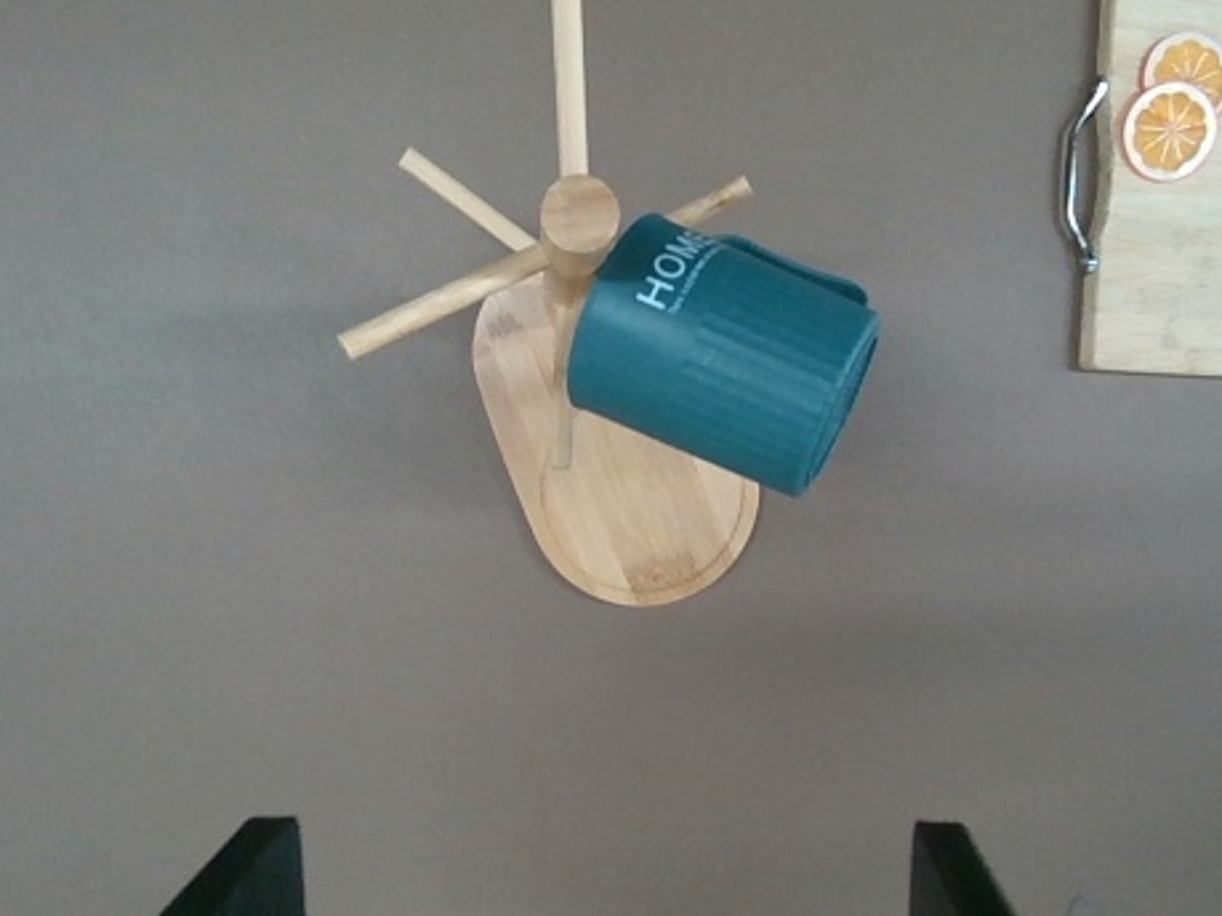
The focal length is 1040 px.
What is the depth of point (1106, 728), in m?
0.669
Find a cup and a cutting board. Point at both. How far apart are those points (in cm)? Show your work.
Cup: at (720, 347), depth: about 36.3 cm
Cutting board: at (1191, 294), depth: about 63.5 cm
Difference across the image: about 31.3 cm
Depth difference = 63.5 - 36.3 = 27.2 cm
Distance = sqrt(difference across the image^2 + depth difference^2) = sqrt(31.3^2 + 27.2^2) = 41.5 cm
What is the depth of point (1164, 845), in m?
0.681
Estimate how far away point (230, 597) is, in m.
0.595
